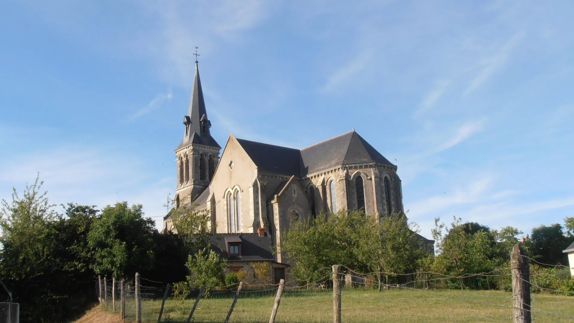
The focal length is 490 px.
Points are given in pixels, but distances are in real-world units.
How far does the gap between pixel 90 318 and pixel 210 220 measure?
25.8m

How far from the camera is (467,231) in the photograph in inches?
2253

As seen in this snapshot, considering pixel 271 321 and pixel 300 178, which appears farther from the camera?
pixel 300 178

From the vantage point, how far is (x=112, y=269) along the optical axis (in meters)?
20.8

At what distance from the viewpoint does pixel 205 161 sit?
196ft

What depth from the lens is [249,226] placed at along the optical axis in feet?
128

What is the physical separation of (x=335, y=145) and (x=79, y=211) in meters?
24.1

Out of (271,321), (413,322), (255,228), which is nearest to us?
(271,321)

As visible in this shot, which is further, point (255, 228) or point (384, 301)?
point (255, 228)

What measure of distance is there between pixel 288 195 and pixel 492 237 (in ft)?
50.6

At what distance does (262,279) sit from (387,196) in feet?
46.1

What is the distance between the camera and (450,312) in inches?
597

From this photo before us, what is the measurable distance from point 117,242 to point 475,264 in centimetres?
2086

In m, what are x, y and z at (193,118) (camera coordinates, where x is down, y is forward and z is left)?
(-5.29, 60.47, 11.51)

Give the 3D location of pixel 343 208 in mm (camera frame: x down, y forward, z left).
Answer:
(3289, 34281, -3936)

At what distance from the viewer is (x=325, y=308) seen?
52.9 ft

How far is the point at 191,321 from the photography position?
1360 centimetres

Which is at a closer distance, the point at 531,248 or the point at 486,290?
the point at 486,290

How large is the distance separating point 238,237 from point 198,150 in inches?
1101

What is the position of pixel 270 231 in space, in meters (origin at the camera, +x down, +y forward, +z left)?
(5.58, 39.03, 1.30)

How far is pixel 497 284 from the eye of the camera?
27484mm

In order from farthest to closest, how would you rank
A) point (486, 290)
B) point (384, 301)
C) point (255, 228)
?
point (255, 228)
point (486, 290)
point (384, 301)

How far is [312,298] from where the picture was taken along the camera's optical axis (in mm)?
19891
